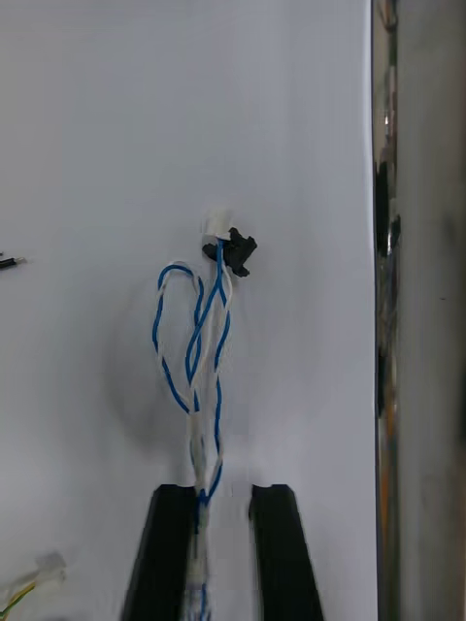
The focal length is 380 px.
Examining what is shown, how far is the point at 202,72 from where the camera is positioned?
97mm

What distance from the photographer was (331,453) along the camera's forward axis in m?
0.122

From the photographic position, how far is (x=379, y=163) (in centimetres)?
10.4

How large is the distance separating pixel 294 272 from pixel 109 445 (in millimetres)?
76

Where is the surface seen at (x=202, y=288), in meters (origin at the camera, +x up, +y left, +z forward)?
(0.006, 0.006, 0.108)

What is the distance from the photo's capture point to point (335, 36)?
0.319 feet

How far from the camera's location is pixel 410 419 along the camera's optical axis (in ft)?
0.381

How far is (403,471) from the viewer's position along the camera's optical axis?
4.72 inches

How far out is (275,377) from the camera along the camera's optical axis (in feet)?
0.379

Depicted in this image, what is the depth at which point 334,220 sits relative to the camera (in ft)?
0.352

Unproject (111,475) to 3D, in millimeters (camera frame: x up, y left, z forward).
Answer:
(-51, 35, 118)

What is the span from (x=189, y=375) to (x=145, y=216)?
4.7cm

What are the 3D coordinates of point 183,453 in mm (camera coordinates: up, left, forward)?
(-44, 13, 118)

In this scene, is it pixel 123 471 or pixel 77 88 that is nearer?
pixel 77 88

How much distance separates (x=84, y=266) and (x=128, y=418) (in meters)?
0.047

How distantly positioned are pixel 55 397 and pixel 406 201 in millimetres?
114

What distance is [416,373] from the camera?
11.3 cm

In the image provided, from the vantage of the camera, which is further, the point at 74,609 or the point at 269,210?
the point at 74,609

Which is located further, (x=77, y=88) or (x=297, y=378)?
(x=297, y=378)

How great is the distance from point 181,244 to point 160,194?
0.014 m

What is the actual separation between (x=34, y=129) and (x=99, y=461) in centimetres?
9.5
